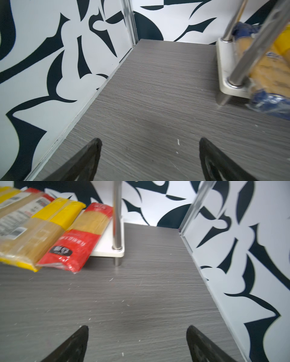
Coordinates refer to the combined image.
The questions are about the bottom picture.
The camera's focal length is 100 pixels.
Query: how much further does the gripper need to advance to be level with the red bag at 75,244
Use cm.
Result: 17.3 cm.
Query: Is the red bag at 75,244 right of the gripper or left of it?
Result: Left.
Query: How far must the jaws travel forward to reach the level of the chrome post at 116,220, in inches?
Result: 7.3 in.
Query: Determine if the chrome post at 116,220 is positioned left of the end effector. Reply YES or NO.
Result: YES.
